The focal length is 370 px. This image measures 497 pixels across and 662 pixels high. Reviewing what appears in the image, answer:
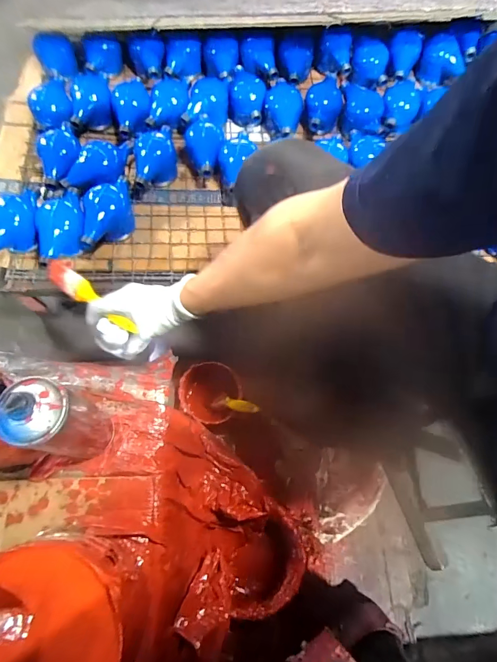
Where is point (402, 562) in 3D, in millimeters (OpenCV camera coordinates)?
(264, 397, 642)

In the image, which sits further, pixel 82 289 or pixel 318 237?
pixel 82 289

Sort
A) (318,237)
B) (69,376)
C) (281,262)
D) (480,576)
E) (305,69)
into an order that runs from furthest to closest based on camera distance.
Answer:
(305,69) → (480,576) → (69,376) → (281,262) → (318,237)

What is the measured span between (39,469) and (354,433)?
0.55m

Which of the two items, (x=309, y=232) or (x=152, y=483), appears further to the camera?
(x=152, y=483)

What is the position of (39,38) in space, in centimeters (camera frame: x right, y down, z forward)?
(-45.5, -63.6, 81.1)

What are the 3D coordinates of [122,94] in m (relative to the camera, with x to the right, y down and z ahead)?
(-0.273, -0.512, 0.810)

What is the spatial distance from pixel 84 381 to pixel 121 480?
142 mm

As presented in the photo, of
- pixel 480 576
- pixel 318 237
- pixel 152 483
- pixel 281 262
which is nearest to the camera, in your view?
pixel 318 237

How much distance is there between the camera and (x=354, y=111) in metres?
0.81

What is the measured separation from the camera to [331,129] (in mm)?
846

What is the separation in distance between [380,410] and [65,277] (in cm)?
62.5

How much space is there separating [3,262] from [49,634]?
0.59m

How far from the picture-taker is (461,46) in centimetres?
85.1

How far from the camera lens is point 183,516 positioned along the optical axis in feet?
1.75

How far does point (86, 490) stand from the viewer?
445mm

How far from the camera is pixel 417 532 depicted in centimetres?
64.9

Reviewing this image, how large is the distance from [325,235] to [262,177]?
0.514ft

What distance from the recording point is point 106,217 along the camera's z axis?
2.205 ft

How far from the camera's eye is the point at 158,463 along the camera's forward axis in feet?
1.53

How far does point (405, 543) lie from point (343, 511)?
12.7 cm

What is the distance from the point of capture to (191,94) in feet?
2.71

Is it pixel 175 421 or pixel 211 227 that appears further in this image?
pixel 211 227
